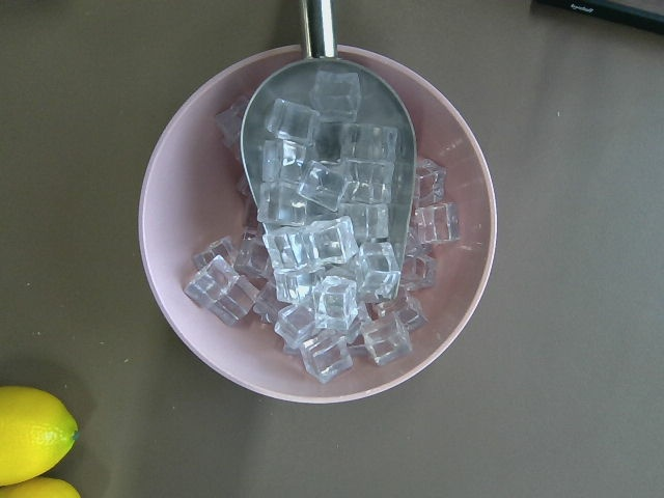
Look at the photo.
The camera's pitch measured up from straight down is 4°.
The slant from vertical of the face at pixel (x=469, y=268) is 11°.
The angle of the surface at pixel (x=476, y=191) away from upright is 14°.
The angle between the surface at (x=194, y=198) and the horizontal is 70°.
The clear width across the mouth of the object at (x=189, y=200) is 7.6 inches.
